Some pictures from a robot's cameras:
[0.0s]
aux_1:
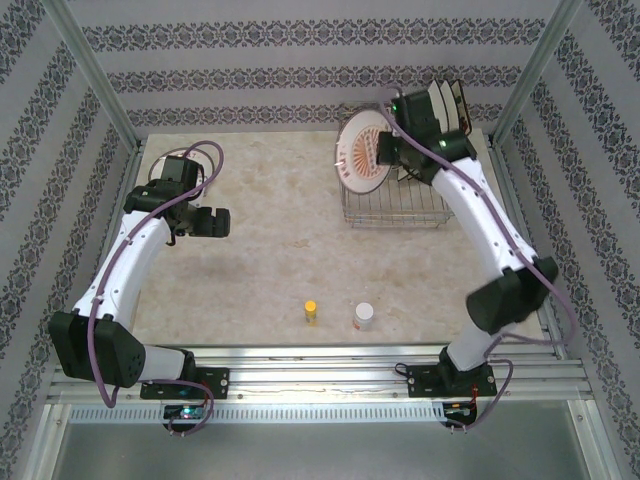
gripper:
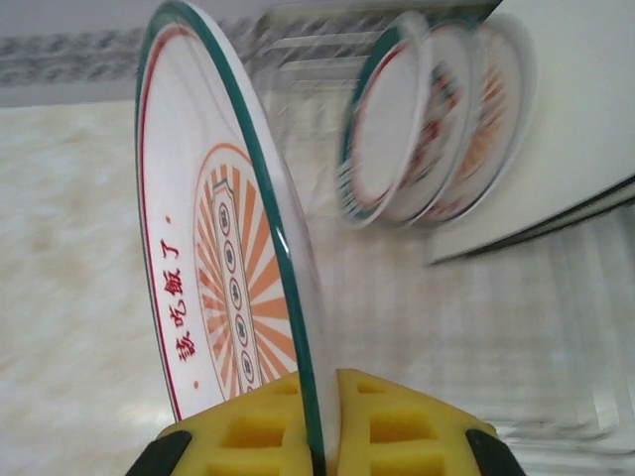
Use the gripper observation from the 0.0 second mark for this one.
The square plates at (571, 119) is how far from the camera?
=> Somewhere near 25.5 cm.
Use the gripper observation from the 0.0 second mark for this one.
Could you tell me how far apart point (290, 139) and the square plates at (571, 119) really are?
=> ~29.7 cm
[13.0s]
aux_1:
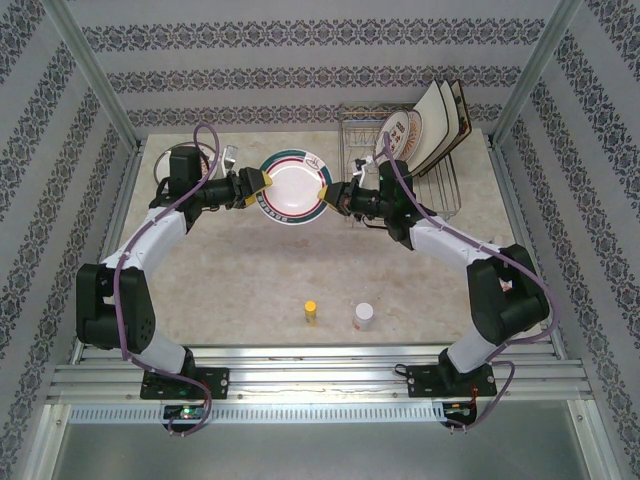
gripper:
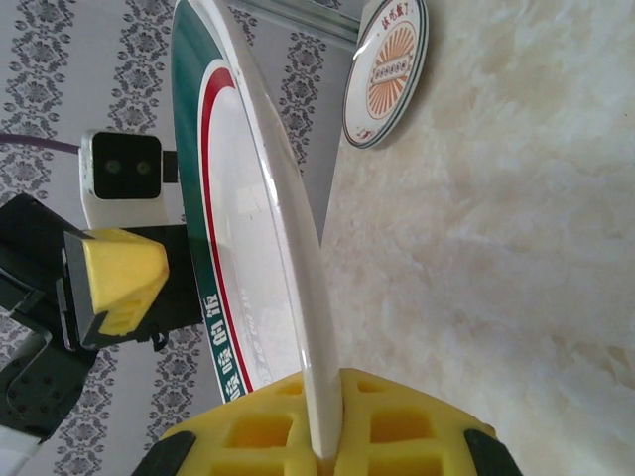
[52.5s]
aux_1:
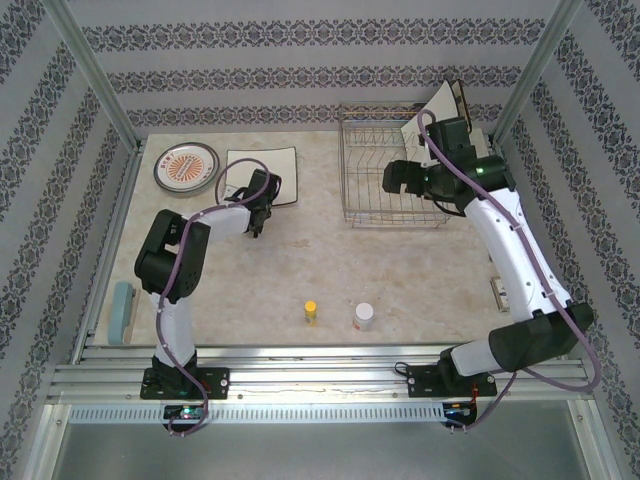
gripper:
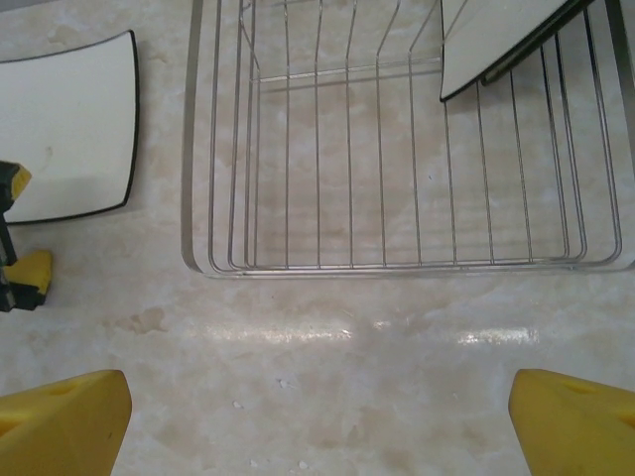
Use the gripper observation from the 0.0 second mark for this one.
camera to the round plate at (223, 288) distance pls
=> Around 17.2 cm.
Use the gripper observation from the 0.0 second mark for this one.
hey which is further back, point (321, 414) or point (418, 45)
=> It would be point (418, 45).
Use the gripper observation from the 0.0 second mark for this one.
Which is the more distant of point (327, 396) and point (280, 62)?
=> Point (280, 62) lies farther out.
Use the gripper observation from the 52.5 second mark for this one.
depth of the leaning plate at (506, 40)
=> I'd say 27.8 cm.
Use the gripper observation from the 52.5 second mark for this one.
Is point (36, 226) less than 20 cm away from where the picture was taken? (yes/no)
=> no
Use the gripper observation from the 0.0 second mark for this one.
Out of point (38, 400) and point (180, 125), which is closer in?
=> Pretty sure it's point (180, 125).
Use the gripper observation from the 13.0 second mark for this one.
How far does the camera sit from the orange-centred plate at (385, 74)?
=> Around 53.0 cm.
